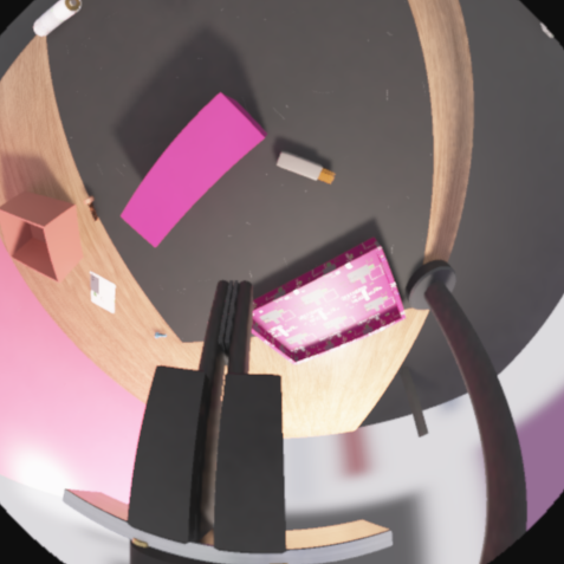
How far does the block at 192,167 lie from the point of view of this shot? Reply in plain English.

Approximately 14.2 cm.

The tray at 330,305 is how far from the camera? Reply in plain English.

About 32.3 cm from the camera.

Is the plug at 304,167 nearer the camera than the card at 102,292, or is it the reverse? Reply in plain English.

Should be the plug.

